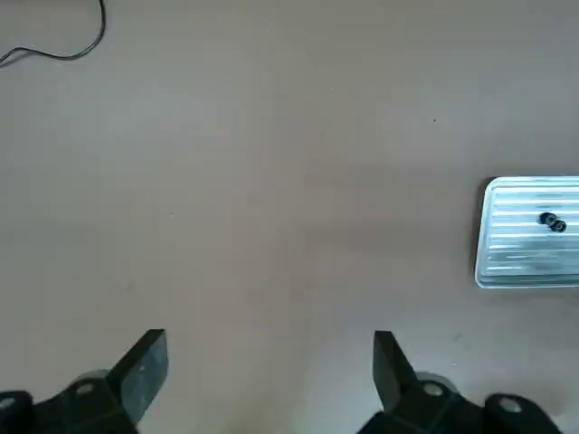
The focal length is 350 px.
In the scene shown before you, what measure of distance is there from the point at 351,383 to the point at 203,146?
51.1 centimetres

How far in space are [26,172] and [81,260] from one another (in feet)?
0.54

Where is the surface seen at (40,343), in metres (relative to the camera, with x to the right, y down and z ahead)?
(-0.445, 0.215, 0.618)

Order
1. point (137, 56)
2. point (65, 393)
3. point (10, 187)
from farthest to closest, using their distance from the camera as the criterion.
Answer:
point (10, 187) → point (137, 56) → point (65, 393)

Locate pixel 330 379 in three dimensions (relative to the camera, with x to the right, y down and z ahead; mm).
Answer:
(75, 298, 662)

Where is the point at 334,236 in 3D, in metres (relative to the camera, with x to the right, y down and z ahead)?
(0.074, 0.025, 0.599)

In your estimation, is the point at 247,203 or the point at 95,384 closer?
the point at 95,384

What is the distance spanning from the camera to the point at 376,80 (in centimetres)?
54.5

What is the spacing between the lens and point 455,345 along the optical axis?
0.66m

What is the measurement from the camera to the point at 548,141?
0.58m

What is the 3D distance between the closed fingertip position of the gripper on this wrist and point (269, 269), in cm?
45.3

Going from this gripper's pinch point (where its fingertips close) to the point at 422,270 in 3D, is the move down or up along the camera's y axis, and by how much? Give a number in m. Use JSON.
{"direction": "down", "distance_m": 0.036}

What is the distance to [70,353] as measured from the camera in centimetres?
62.5

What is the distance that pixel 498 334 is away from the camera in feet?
2.16

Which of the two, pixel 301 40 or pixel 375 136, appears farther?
pixel 375 136

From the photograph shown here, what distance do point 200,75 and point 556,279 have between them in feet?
2.33

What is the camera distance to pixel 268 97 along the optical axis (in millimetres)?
544

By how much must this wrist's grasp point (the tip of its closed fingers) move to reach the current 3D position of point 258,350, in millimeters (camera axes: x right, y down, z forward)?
(-52, 184, 485)

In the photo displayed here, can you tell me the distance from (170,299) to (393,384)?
0.56 meters

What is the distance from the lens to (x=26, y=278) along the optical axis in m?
0.59

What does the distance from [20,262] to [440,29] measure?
0.78m

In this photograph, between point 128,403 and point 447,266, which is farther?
point 447,266

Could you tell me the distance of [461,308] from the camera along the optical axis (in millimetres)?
642

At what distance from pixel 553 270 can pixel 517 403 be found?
685 mm

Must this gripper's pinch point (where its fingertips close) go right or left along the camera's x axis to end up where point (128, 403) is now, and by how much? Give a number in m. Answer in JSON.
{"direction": "left", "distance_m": 0.042}

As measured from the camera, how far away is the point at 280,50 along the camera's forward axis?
0.53 meters

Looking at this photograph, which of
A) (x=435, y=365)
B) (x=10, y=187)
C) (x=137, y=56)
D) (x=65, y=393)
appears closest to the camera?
(x=65, y=393)
